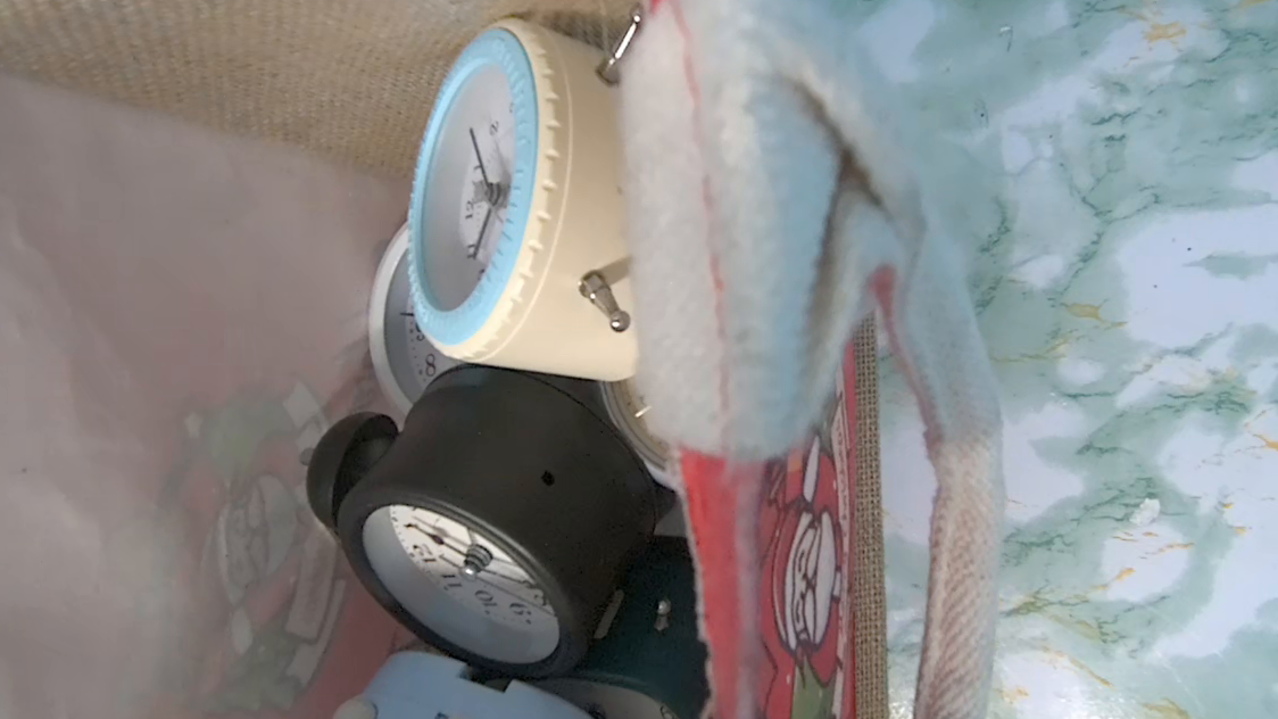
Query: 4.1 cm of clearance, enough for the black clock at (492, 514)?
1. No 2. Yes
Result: 1. No
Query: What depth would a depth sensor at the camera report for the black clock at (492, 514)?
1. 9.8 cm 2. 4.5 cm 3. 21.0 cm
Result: 3. 21.0 cm
